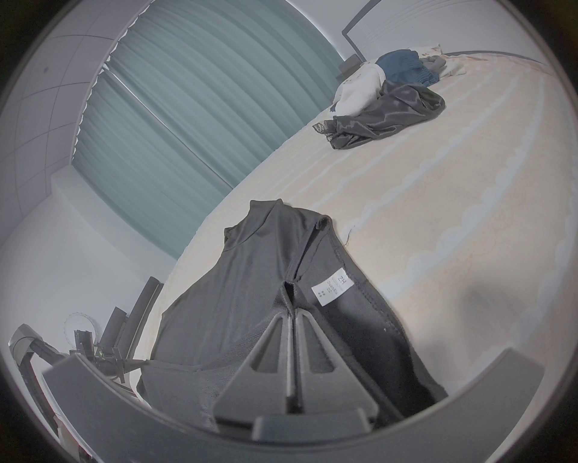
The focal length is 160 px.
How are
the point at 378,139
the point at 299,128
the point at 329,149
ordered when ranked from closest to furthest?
the point at 378,139
the point at 329,149
the point at 299,128

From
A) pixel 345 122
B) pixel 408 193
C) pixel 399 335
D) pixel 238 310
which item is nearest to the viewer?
pixel 399 335

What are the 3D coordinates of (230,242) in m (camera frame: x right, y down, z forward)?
(-0.128, 0.024, 0.334)

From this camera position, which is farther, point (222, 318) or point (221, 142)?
point (221, 142)

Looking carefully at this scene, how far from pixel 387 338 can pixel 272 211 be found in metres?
0.240

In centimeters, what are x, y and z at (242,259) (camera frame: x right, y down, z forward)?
(-7.9, 4.8, 25.9)

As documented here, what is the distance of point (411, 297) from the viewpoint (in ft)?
0.262

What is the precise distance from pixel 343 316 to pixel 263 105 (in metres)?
1.634

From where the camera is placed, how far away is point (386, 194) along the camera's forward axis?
147 mm

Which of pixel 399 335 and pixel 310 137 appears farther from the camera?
pixel 310 137

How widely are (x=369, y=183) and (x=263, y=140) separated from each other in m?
1.481

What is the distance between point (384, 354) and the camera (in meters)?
0.068

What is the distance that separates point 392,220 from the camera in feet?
0.412

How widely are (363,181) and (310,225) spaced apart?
0.092 metres

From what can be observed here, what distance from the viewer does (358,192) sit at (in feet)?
0.587

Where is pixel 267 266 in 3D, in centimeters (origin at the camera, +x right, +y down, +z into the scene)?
(-2.6, 4.4, 19.5)

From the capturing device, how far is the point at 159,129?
44.55 inches

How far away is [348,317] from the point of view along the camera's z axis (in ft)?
0.325

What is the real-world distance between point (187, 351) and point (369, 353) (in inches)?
10.46

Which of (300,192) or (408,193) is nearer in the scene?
(408,193)

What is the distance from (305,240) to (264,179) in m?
0.489

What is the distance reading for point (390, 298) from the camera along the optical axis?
0.293 ft

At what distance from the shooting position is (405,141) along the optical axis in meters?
0.172
